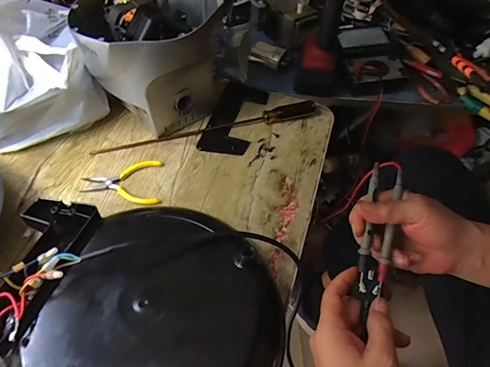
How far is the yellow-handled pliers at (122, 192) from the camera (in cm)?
56.8
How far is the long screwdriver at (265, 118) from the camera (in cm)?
63.4
